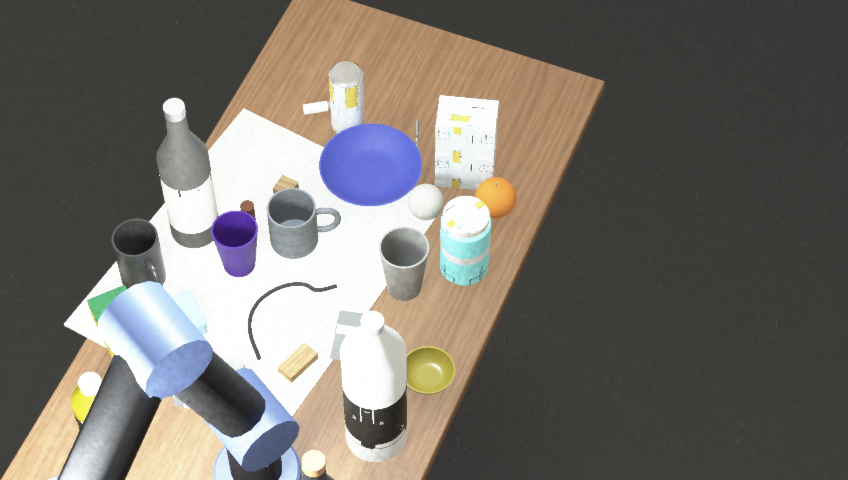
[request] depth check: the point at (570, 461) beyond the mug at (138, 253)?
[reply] Yep
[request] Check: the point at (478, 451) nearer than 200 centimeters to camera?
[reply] Nope
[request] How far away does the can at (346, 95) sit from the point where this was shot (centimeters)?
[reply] Approximately 276 centimeters
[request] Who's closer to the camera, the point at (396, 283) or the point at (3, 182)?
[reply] The point at (396, 283)
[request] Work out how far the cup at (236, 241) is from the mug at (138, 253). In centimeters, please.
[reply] Approximately 15 centimeters
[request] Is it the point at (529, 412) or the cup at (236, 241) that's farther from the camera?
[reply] The point at (529, 412)
